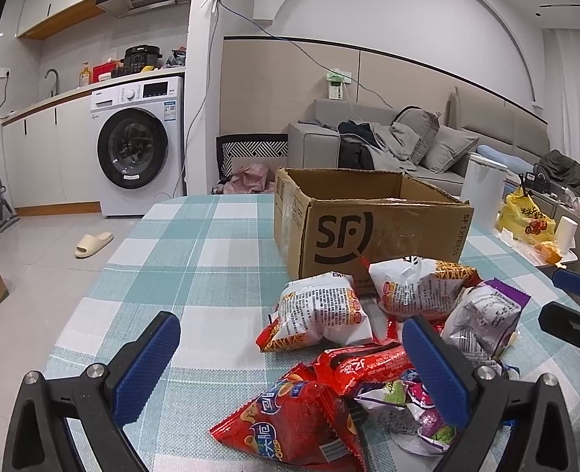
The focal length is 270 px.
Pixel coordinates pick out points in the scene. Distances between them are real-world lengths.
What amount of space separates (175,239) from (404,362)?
406 millimetres

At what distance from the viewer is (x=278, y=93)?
2018mm

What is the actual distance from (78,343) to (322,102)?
2.23 m

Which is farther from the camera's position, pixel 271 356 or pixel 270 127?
pixel 270 127

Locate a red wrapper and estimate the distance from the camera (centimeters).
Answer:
(363,365), 17.4 centimeters

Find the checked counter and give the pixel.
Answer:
(194, 269)

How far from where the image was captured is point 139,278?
1.086 ft

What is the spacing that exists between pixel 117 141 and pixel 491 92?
377.3 cm

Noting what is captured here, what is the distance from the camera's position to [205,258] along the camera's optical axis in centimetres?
39.4

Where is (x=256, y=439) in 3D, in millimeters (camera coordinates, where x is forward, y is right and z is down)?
(141, -23, 138)

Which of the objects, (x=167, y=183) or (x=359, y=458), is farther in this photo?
(x=167, y=183)

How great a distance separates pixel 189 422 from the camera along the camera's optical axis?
166mm

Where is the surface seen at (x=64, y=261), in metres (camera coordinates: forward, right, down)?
(1.194, -1.382, 0.156)

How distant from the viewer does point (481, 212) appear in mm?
791

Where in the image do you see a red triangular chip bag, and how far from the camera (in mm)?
(293, 424), 130 mm

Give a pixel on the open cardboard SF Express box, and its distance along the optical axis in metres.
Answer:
[367,229], 0.279 metres

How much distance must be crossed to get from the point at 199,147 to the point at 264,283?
161.3cm

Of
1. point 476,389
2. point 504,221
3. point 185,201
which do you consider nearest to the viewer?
point 476,389

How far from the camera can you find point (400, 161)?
1.64 m

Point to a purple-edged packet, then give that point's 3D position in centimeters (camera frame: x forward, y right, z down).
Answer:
(484, 317), at (16.1, 15.2, 6.4)

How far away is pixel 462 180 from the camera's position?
5.713 ft

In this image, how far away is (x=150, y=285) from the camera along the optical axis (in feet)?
1.05
